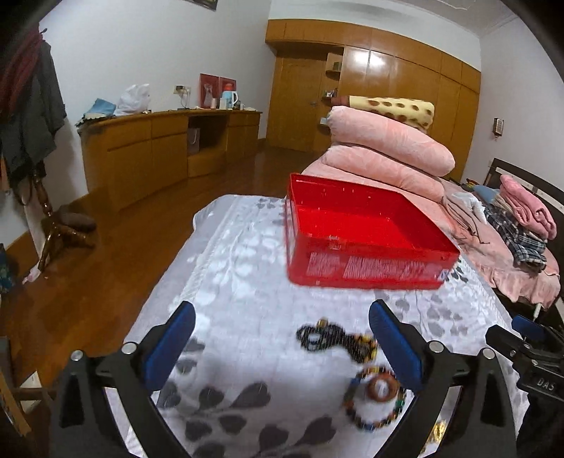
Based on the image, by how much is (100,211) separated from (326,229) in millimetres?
1614

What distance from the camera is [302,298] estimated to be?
0.232 meters

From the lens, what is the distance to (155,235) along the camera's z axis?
3.560ft

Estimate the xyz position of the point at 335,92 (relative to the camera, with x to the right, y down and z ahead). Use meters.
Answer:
(0.844, -2.328, 2.761)

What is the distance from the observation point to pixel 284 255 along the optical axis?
289mm

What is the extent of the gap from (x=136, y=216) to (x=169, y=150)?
0.556 meters

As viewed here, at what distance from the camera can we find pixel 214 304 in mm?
205

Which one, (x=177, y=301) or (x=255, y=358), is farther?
(x=177, y=301)

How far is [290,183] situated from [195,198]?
4.370 ft

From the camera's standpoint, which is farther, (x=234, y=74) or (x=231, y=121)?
(x=234, y=74)

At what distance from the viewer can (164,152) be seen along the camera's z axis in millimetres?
1338

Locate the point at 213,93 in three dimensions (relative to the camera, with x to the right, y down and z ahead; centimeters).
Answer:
(-82.4, -177.1, 207.6)

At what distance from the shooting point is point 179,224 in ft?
3.916

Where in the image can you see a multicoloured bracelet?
(373, 398)

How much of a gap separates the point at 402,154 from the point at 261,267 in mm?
886

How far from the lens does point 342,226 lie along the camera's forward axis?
1.277ft

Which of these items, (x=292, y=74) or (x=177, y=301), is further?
(x=292, y=74)

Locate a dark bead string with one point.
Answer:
(331, 340)

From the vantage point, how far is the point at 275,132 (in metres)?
3.684
